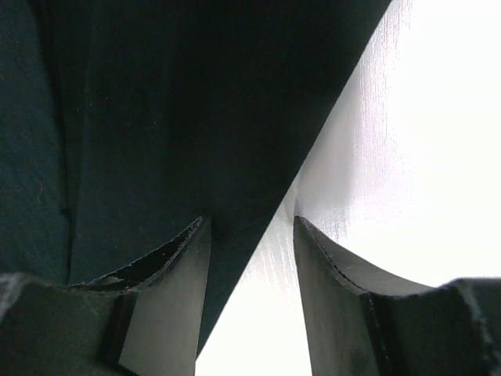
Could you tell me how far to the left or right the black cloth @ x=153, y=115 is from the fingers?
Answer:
left 1.9 inches
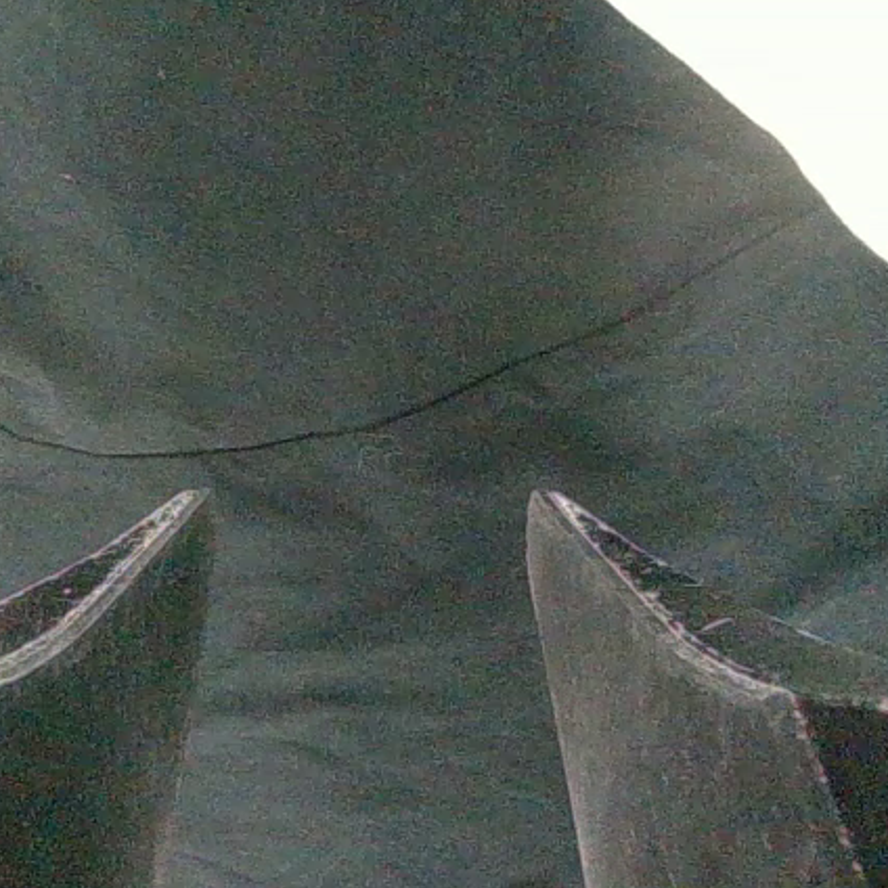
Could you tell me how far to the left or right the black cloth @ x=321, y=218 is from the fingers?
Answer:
left 0.4 inches
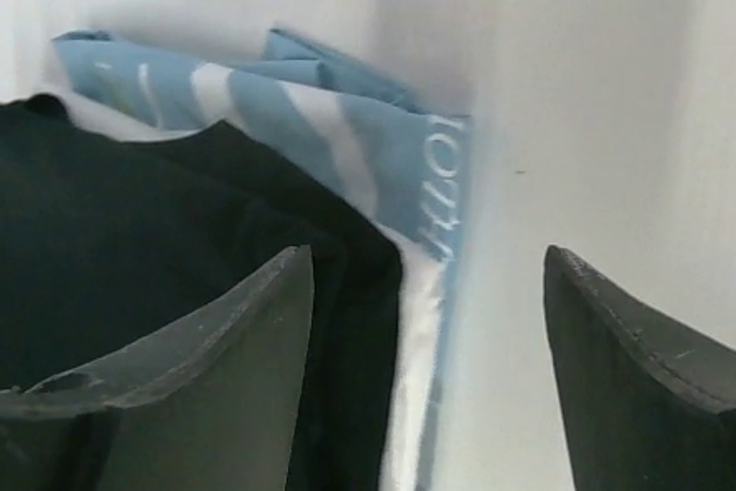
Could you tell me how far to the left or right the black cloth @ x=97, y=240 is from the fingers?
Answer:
left 5.7 inches
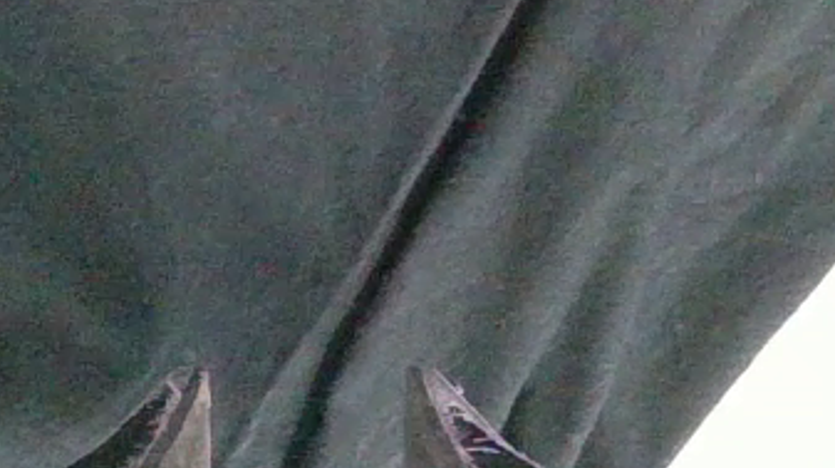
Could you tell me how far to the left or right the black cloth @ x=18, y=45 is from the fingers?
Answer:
left 1.3 inches
